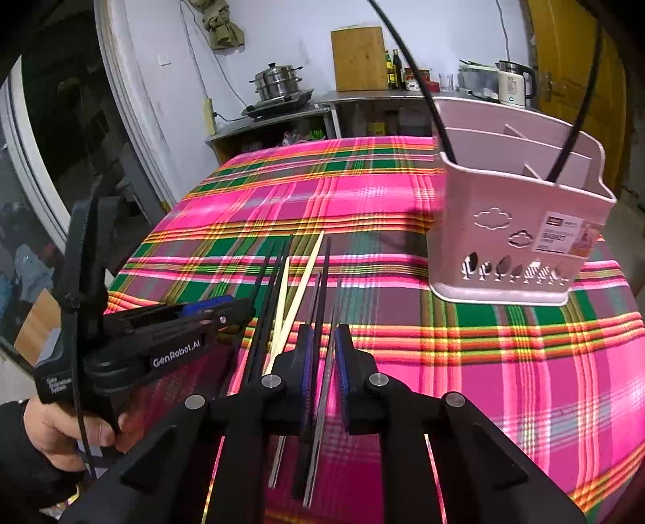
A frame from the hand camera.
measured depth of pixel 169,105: 0.879 m.
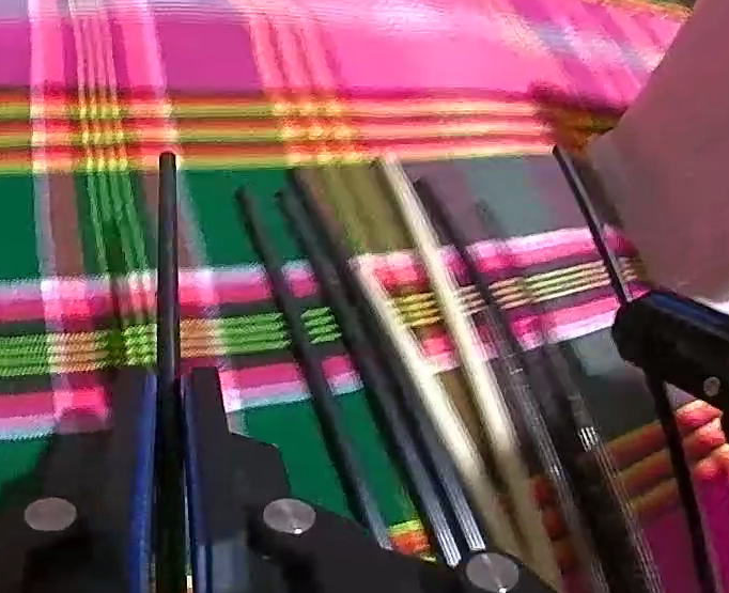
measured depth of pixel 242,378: 0.160 m.
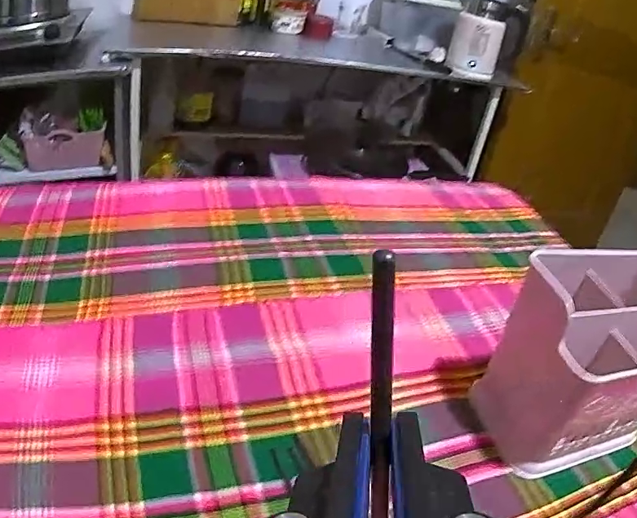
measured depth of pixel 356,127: 1.645 m.
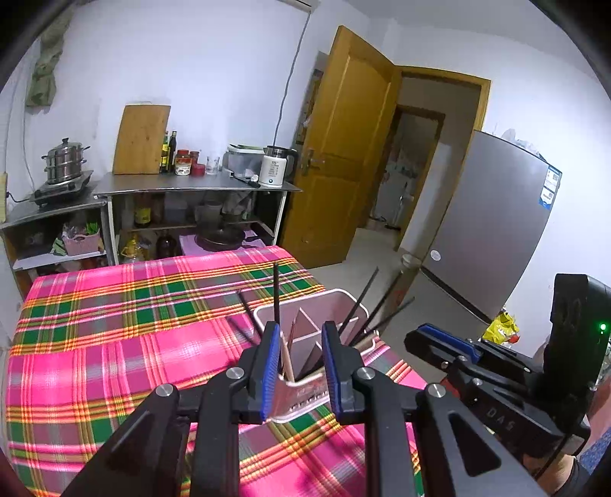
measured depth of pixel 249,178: 1.372 m.
